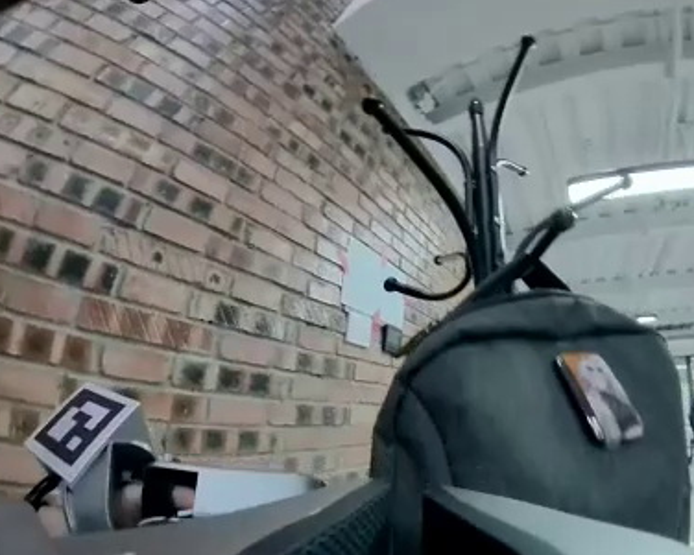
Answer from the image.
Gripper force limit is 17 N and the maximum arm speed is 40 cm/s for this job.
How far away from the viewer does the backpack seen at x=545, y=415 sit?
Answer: It's 115 mm away.
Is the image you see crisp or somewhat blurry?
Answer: Somewhat blurry
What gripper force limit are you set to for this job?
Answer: My gripper force limit is 17 N.
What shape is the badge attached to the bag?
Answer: Rectangular with rounded corners
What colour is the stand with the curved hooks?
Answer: Black
